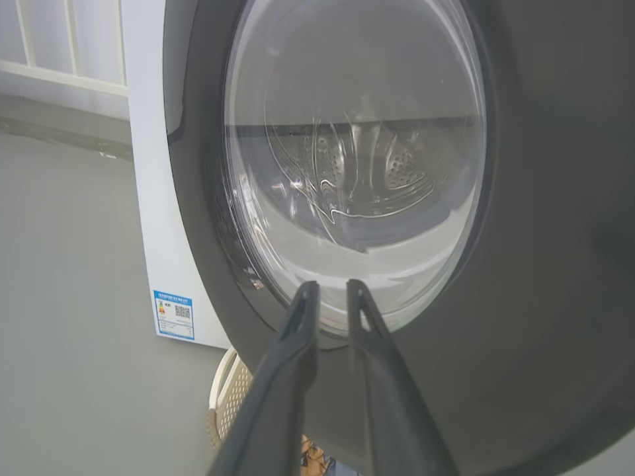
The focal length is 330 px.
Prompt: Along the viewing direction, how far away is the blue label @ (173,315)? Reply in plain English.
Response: The depth of the blue label @ (173,315) is 0.581 meters.

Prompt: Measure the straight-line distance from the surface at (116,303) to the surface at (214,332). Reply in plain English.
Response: A string stretched from the surface at (116,303) to the surface at (214,332) would measure 0.246 meters.

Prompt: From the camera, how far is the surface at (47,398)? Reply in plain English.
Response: From the lens, the surface at (47,398) is about 0.510 meters away.

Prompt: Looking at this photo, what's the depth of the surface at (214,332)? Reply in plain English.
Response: The distance between the lens and the surface at (214,332) is 0.591 meters.

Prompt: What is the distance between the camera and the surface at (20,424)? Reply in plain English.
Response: The distance between the camera and the surface at (20,424) comes out to 0.473 meters.

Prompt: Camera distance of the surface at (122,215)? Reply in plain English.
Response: Measured from the camera, the surface at (122,215) is 0.950 meters away.

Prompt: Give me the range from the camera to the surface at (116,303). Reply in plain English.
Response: The distance from the camera to the surface at (116,303) is 0.685 meters.

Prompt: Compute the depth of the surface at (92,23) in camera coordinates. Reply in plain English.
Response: The picture puts the surface at (92,23) at a depth of 1.060 meters.

